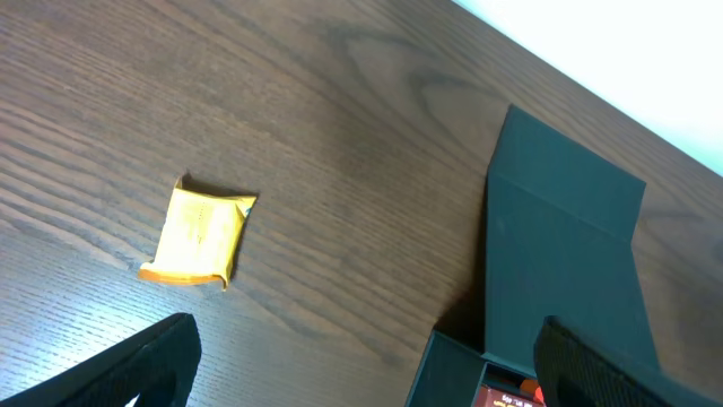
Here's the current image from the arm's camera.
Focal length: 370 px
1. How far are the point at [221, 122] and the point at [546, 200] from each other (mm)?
326 mm
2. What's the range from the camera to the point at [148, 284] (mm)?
280 mm
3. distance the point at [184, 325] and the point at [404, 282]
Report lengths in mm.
266 mm
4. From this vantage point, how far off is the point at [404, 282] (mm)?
339 mm
